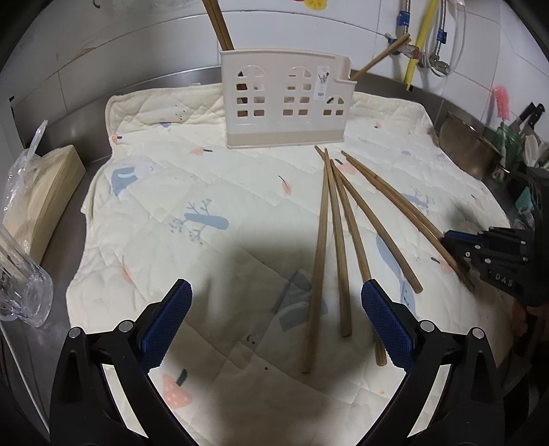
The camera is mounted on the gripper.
Out of the spot at pixel 337,103 and the spot at pixel 442,139, closest to the camera is the spot at pixel 337,103.
The camera is separated from the spot at pixel 296,200 by 22.1 centimeters.
Of the spot at pixel 190,84 and the spot at pixel 348,221, the one in front from the camera's view is the spot at pixel 348,221.
Measured from the camera, the closer of the spot at pixel 275,297 and the spot at pixel 264,155 is the spot at pixel 275,297.
The direct distance between the spot at pixel 348,221 and the spot at pixel 442,139 works out to 39.8 centimeters.
Going straight from the spot at pixel 275,297 to the spot at pixel 264,155 covers 19.6 centimeters.
